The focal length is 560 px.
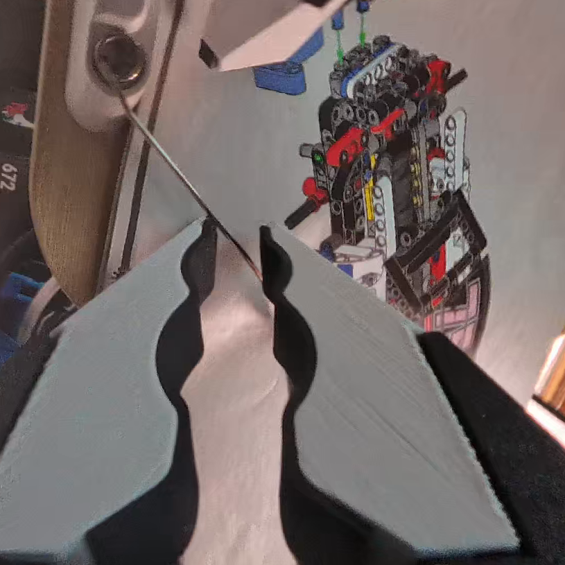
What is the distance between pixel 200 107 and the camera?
0.136 meters

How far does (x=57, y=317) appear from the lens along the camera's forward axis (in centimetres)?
36.2

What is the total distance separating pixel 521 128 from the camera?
180 millimetres

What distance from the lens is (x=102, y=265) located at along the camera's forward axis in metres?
0.146

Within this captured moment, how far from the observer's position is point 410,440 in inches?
3.08

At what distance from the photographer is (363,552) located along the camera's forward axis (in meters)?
0.068

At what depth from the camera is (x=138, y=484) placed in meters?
0.069

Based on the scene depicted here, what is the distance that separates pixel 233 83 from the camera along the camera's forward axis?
0.450ft

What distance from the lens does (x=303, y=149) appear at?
0.153 meters
